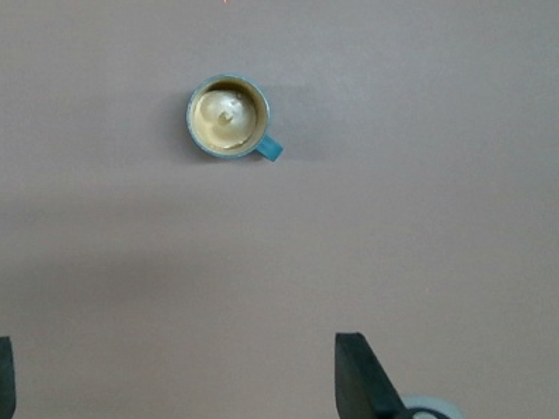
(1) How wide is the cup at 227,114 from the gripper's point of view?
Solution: roughly 92 millimetres
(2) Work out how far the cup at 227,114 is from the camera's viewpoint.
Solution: It's 626 millimetres away.
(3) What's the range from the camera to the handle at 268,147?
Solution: Somewhere near 612 millimetres.
